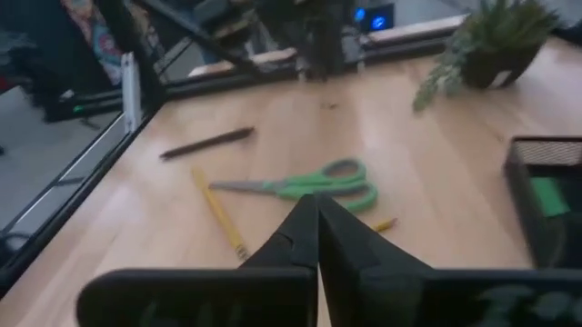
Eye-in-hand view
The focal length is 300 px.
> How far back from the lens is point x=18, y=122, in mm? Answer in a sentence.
The estimated depth of point x=18, y=122 from the camera is 3229 mm.
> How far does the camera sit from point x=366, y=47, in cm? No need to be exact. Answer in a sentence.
The z-distance from the camera to point x=366, y=47 is 56 cm.
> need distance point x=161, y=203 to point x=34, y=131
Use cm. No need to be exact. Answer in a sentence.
The Euclidean distance from point x=161, y=203 to point x=34, y=131 measures 352 cm.
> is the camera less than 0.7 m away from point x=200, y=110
yes
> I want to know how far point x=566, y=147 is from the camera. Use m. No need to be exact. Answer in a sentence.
The distance from the camera to point x=566, y=147 is 0.25 m.
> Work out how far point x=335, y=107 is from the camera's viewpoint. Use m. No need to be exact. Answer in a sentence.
The camera sees point x=335, y=107 at a depth of 0.45 m.
